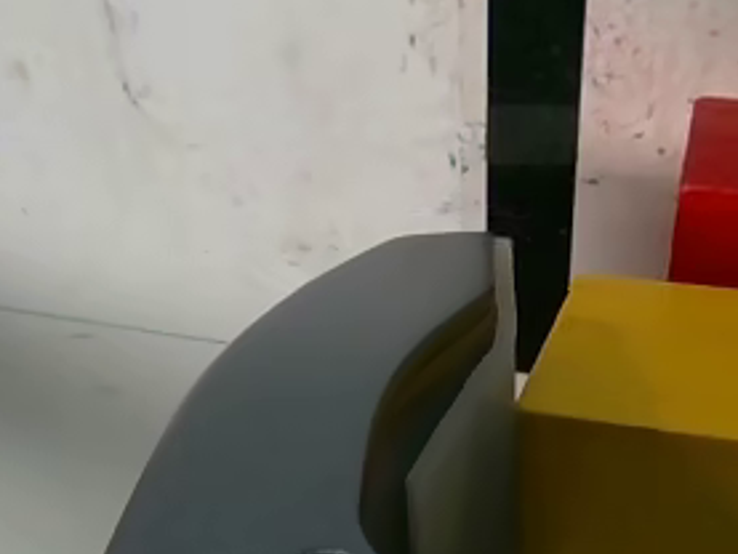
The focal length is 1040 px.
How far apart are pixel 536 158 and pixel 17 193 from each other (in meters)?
0.122

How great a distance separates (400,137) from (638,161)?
47 millimetres

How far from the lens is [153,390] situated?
0.270 metres

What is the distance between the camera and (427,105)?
0.207 meters

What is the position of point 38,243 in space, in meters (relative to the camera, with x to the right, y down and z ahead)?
(-0.077, -0.007, 0.257)

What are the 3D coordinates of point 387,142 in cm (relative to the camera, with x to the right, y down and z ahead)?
(0.4, -2.7, 21.4)

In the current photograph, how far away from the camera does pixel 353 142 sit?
0.217 m

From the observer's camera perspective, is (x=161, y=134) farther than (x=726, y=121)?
Yes

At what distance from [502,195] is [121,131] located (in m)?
0.084

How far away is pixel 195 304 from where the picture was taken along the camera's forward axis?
251mm

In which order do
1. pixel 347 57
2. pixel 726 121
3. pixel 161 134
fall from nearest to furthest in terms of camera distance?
1. pixel 726 121
2. pixel 347 57
3. pixel 161 134

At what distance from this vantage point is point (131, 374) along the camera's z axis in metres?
0.270

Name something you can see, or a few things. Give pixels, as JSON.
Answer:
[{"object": "yellow cube", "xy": [694, 451]}]

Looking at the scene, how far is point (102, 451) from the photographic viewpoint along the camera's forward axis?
288 millimetres

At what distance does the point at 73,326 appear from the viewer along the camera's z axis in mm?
267

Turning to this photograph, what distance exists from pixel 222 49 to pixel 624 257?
0.090 metres

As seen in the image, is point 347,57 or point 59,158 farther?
point 59,158

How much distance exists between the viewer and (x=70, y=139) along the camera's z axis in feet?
0.784
